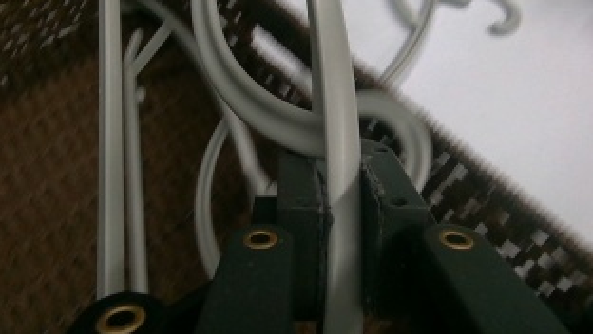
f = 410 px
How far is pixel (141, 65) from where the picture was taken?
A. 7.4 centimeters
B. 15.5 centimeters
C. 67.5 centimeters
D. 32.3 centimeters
D.
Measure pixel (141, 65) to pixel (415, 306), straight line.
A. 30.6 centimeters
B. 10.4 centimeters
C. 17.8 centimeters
A.
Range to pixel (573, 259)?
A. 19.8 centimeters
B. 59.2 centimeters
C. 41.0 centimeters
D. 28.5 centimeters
A.
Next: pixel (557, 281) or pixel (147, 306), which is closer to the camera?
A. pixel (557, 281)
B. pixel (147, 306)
B.
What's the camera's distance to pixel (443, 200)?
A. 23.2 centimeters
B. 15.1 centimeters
A.
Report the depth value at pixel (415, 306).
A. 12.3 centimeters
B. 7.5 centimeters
B.
